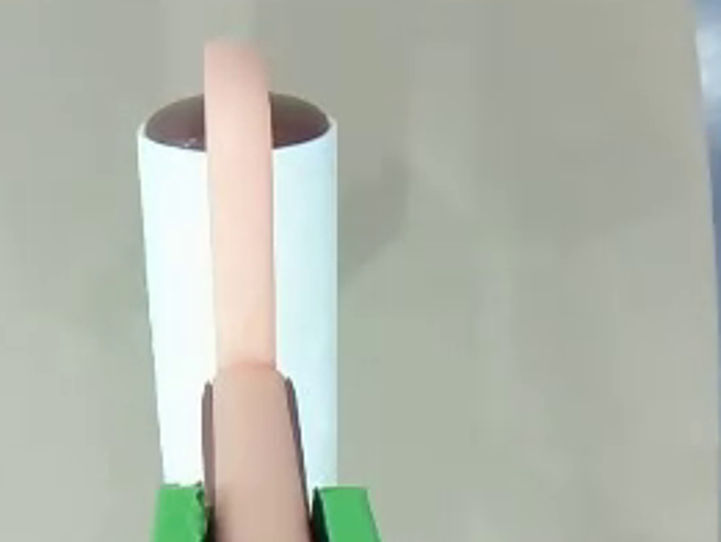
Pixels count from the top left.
1. Let me know the depth of the surface at (283,181).
1. 189 mm
2. 31 mm
3. 56 mm
4. 103 mm
1. 189 mm
2. Work out how far the surface at (15,399) is from the lint roller located at (238,253).
1. 203 mm
2. 291 mm
1. 203 mm
3. State how much farther from the camera the surface at (606,255) is than the lint roller located at (238,253).
1. 99 mm
2. 65 mm
3. 150 mm
4. 229 mm
3. 150 mm
4. Find the real distance, not the image one, between the surface at (283,181) and the surface at (446,512).
1. 2069 mm
2. 216 mm
3. 974 mm
4. 459 mm
2. 216 mm
5. How far is the surface at (435,501) from the surface at (606,255)?
1. 112 mm
2. 66 mm
1. 112 mm
6. How big is the depth gap between the surface at (446,512) and the surface at (255,37)?
1. 171 mm
2. 71 mm
3. 110 mm
2. 71 mm
7. Measure the surface at (255,37) to the surface at (62,327), straight line.
1. 122 mm
2. 27 mm
3. 58 mm
4. 13 mm
1. 122 mm
8. What's the distance from my viewpoint to the surface at (435,501)?
1. 367 mm
2. 235 mm
1. 367 mm
